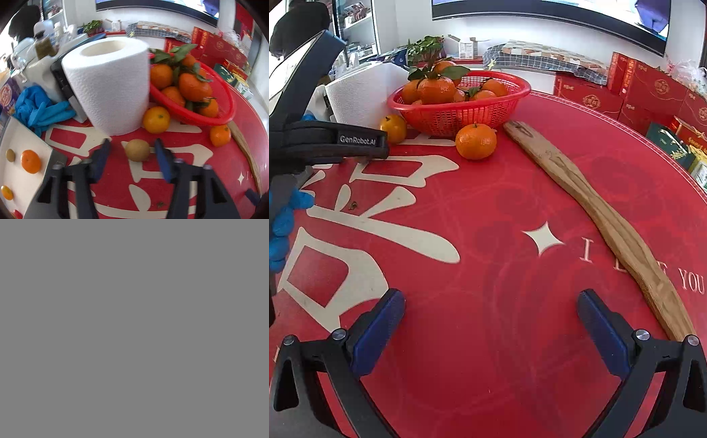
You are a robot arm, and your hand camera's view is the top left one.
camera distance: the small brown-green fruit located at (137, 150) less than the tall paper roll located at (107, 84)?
no
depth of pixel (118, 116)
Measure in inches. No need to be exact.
Its depth is about 4 inches.
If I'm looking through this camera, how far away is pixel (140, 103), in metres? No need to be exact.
Its depth is about 0.10 metres.
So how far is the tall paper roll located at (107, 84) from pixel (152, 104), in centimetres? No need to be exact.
Roughly 8 centimetres in a straight line.
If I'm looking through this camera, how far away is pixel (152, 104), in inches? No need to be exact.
5 inches or so.
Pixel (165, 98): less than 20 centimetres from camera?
yes
